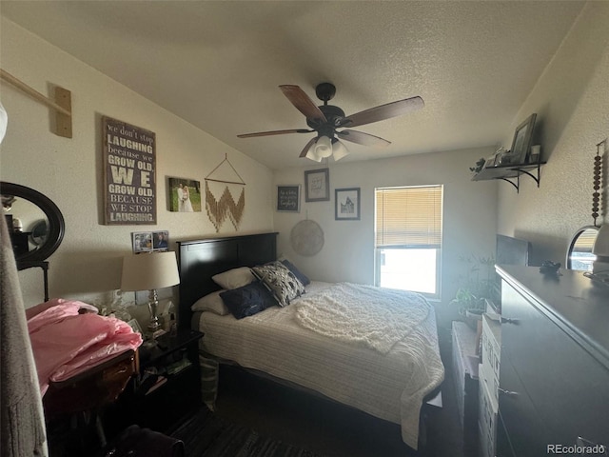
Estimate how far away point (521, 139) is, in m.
1.473
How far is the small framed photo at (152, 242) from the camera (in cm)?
212.3
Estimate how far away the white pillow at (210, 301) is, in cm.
229.9
